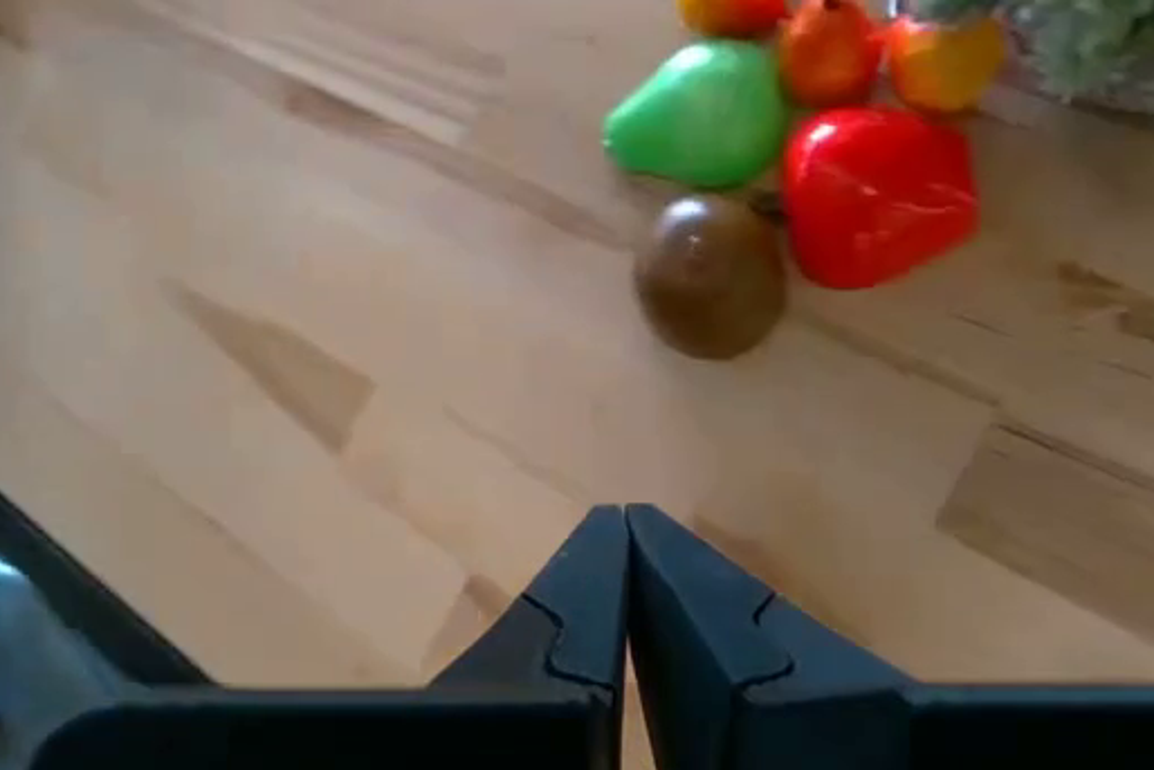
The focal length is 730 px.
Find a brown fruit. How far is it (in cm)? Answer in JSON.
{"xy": [708, 268], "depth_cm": 21.3}
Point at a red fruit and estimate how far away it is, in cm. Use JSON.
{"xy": [881, 200], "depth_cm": 21.1}
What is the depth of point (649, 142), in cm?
24.3
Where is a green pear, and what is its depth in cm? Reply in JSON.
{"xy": [697, 126], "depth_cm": 23.2}
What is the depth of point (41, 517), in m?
0.318
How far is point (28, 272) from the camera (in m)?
0.342
